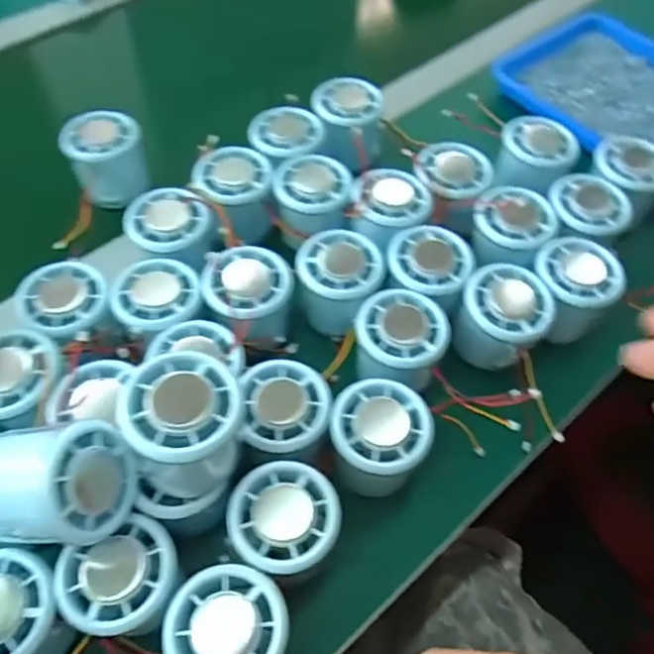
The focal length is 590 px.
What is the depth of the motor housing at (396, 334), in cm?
39.7
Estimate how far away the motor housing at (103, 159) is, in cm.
49.1
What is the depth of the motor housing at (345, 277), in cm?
42.4
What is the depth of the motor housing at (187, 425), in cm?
30.3
